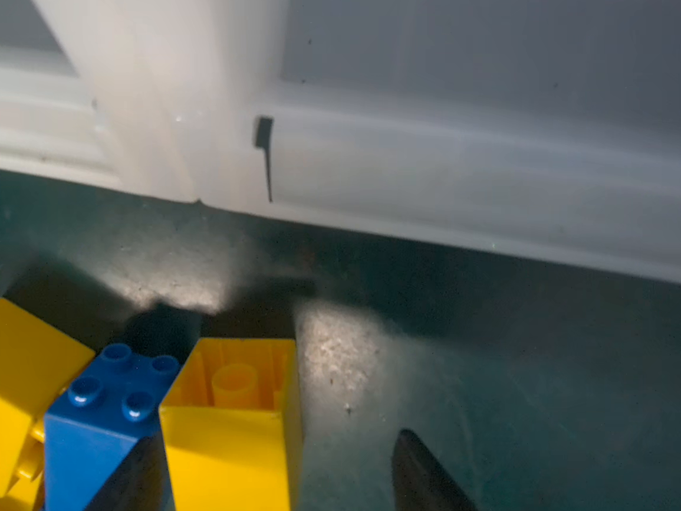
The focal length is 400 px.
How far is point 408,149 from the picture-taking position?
66mm

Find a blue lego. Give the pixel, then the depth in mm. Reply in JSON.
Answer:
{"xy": [91, 442], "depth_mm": 99}

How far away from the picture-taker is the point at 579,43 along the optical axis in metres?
0.10

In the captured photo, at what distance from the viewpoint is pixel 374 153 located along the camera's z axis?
0.07 m

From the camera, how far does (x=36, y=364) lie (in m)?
0.11

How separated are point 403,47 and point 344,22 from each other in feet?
0.05

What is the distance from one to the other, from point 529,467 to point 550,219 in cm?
9.3

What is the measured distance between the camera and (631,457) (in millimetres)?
138

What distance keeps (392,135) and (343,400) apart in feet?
0.30

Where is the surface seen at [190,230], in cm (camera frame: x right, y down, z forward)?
(-4.6, -0.7, 11.4)

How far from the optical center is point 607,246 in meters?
0.08

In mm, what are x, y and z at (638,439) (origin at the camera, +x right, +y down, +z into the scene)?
(83, 49, 136)

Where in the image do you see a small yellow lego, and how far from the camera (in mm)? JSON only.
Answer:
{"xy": [232, 454], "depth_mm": 95}

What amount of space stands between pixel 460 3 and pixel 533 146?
0.05m

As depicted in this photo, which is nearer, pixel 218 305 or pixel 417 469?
pixel 417 469

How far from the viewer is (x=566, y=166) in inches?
2.68

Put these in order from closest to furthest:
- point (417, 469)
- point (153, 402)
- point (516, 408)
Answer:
point (417, 469), point (153, 402), point (516, 408)

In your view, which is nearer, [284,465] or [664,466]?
[284,465]

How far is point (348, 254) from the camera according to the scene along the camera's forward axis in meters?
0.12
